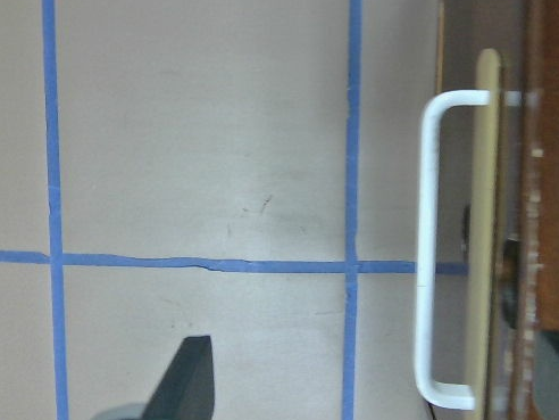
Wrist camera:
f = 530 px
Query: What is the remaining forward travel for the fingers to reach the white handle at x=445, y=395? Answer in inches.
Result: 5 inches along the approach axis.
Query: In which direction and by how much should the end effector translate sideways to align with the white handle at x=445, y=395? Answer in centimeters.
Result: 5 centimeters right or so.
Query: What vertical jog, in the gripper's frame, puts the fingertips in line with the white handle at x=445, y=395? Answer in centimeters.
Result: Move 9 centimeters down.
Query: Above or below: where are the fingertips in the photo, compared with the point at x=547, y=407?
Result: The fingertips appear above the point at x=547, y=407 in the photo.
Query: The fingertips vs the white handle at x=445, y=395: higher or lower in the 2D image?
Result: The fingertips are higher in the 2D image.
